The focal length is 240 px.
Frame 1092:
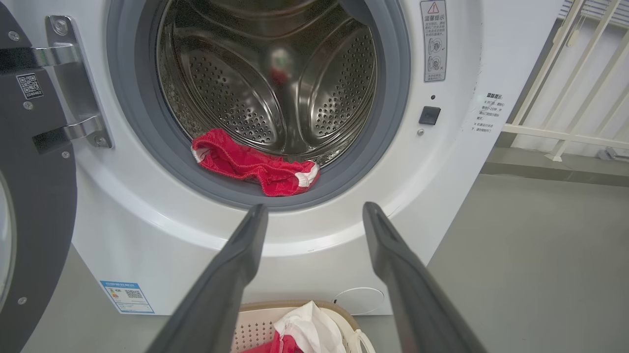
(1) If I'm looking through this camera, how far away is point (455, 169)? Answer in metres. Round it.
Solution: The depth is 0.30 metres.
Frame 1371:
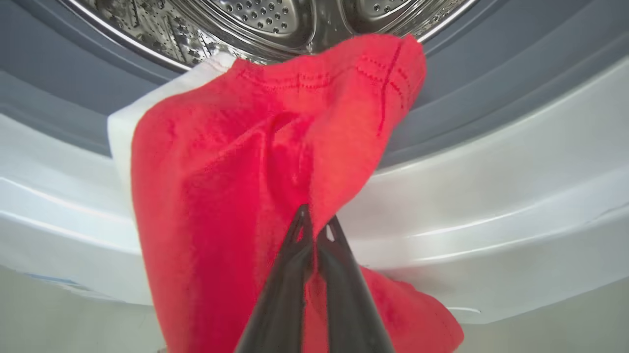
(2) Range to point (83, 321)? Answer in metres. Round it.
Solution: The camera is 0.30 metres from point (83, 321).
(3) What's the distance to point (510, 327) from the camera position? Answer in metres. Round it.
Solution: Close to 0.36 metres.
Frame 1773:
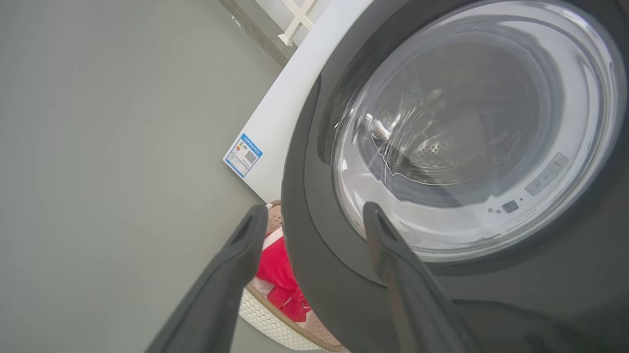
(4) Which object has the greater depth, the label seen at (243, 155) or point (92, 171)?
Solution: I'd go with the label seen at (243, 155).
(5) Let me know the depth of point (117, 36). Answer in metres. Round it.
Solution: Maybe 0.54 metres.
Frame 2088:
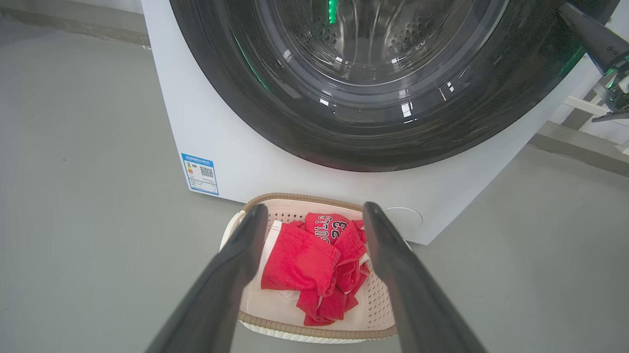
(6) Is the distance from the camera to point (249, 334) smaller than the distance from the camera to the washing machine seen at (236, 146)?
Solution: yes
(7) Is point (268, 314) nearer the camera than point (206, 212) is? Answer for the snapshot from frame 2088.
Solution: yes
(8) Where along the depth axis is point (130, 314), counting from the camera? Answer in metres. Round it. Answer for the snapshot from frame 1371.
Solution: 0.32 metres, roughly.
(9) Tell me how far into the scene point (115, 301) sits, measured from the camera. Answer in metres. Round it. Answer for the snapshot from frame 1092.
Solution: Roughly 0.43 metres.
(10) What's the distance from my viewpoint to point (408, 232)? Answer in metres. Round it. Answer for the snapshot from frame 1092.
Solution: Roughly 0.36 metres from the viewpoint.
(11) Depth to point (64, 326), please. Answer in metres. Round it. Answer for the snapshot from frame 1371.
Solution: Somewhere near 0.30 metres.
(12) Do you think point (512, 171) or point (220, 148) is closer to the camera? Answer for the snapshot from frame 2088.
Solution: Point (220, 148), it seems.
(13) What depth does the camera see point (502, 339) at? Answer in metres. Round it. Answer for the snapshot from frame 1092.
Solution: It's 0.54 metres away.
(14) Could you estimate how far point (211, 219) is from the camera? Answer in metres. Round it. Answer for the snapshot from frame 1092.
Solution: The camera is 0.37 metres from point (211, 219).
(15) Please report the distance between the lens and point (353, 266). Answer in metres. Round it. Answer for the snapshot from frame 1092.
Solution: Point (353, 266) sits about 0.40 metres away.
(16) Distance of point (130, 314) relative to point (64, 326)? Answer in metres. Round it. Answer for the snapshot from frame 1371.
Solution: ~0.09 metres
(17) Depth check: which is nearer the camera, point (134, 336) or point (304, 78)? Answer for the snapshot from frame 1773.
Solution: That's point (134, 336).
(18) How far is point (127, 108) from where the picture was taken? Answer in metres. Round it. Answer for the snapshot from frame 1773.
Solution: 0.48 metres.
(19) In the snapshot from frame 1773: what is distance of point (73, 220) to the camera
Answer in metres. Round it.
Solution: Approximately 0.34 metres.
